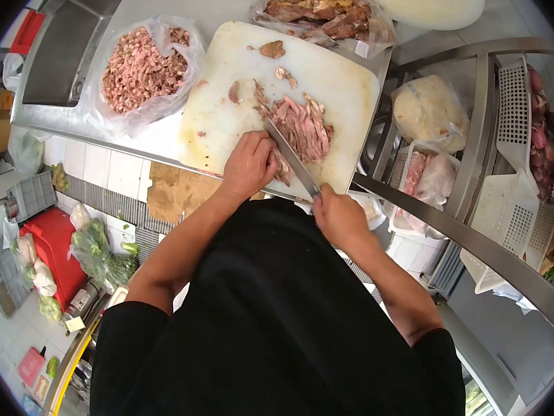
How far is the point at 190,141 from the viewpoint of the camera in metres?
0.40

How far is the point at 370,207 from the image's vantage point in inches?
53.79

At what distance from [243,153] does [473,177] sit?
1.539 ft

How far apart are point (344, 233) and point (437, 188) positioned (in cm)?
42.6

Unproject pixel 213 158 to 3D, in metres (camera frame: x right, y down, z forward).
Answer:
(-0.132, -0.104, 0.424)

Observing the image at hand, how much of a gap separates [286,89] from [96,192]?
5.733 ft

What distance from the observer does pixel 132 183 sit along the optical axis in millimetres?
1282

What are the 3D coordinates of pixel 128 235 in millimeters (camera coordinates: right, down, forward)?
(-1192, 222, 1396)

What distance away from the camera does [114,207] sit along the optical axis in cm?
134.5

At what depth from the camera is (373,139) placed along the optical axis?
904mm

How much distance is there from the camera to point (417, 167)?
545 mm

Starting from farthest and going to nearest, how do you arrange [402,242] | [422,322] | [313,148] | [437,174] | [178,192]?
1. [402,242]
2. [178,192]
3. [437,174]
4. [313,148]
5. [422,322]

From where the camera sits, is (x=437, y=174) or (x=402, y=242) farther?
(x=402, y=242)

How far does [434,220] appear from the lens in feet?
1.23

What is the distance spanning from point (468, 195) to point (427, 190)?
23.7cm

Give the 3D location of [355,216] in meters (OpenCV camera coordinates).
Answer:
(0.127, 0.014, 0.326)

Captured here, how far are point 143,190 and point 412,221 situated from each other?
5.145 feet

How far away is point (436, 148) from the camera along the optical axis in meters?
0.51

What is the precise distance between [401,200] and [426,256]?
1.86 metres

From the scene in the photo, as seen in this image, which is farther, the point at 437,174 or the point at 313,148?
the point at 437,174

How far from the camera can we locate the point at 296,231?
416mm

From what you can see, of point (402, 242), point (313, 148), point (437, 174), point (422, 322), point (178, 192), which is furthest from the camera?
point (402, 242)

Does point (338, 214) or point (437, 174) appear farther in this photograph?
point (437, 174)
